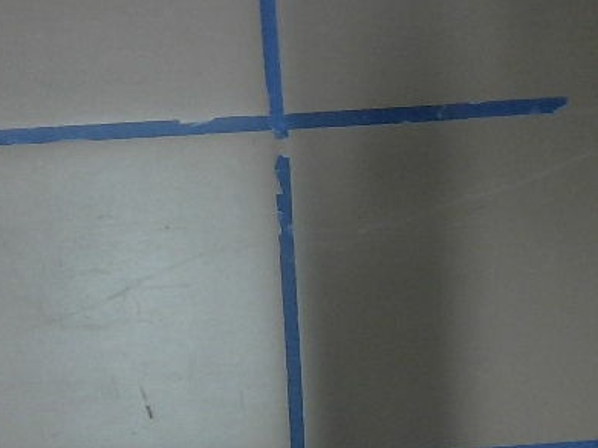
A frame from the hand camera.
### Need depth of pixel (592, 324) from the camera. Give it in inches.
Somewhere near 20 in.

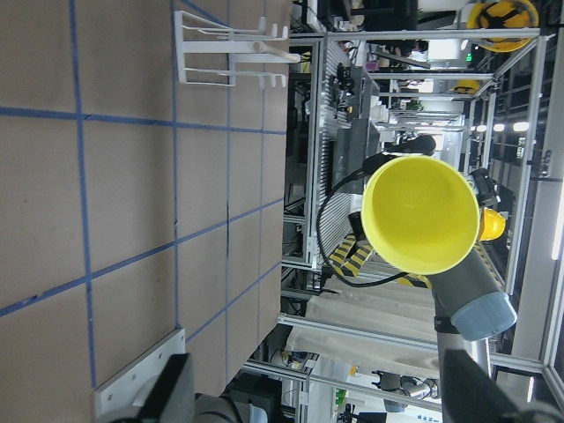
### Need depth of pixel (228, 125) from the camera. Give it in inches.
Somewhere near 37 in.

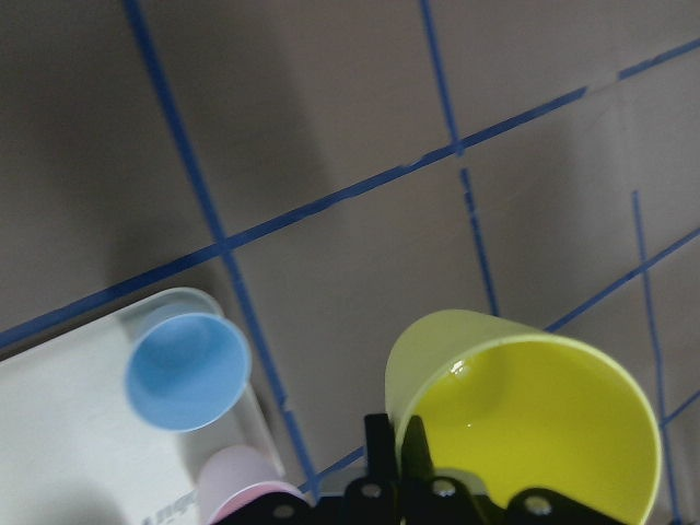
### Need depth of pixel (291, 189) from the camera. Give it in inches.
Somewhere near 17 in.

